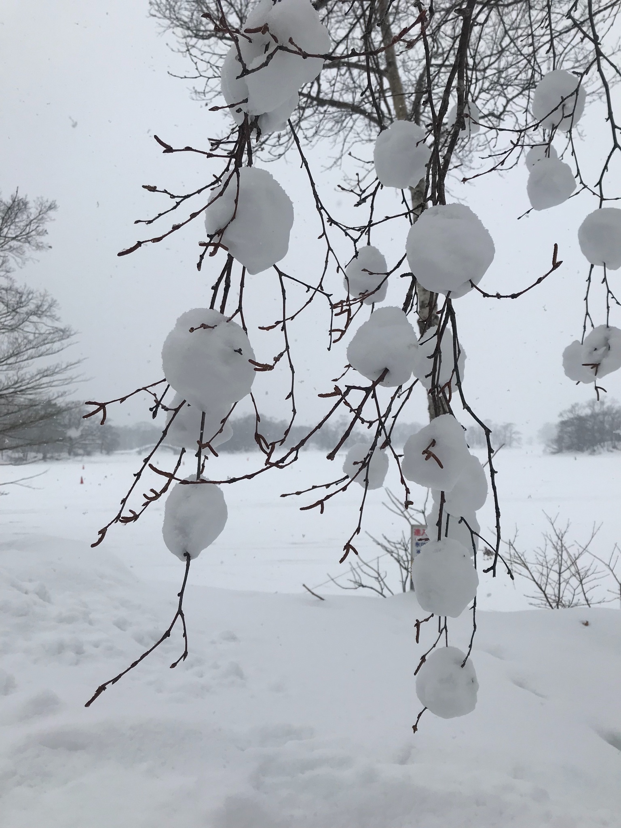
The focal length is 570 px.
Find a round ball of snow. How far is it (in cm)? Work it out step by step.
Position in the image: (252, 218)
Edges: (239, 170), (266, 269)
Size in the image = sqrt((266 - 239)^2 + (269 - 170)^2) = 103 px
Actual size: about 9.8 cm
Depth = focal length * actual size / size in the image = 570 * 9.8 / 103 = 54.2 cm
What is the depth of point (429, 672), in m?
0.740
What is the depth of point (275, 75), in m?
0.538
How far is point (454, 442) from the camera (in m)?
0.620
